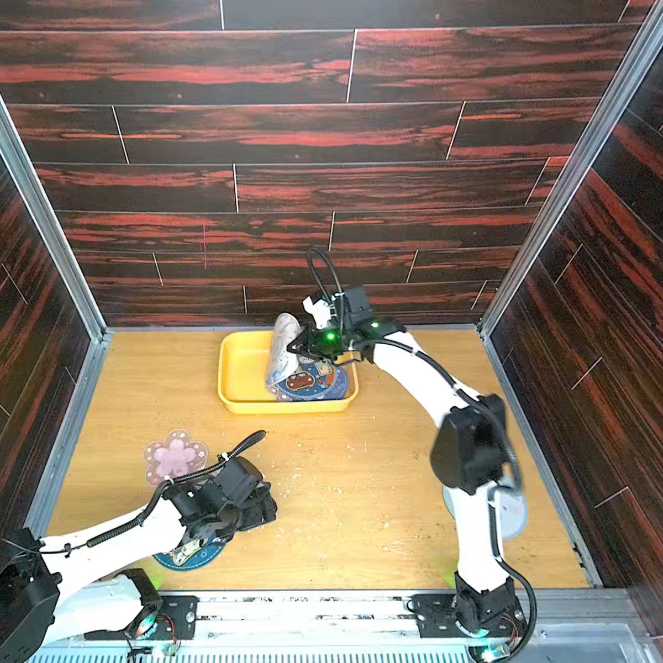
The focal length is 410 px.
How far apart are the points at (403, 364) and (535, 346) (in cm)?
60.2
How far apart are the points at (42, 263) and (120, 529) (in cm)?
75.7
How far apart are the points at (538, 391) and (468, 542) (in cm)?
58.1
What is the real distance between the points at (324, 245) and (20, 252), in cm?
70.0
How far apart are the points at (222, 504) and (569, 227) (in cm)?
95.6
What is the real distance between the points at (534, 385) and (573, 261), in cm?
31.5
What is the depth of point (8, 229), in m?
0.848
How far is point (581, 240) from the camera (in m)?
0.874
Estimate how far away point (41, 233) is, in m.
0.969
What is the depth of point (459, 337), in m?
1.205
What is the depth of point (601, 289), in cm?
81.4
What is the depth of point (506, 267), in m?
1.086
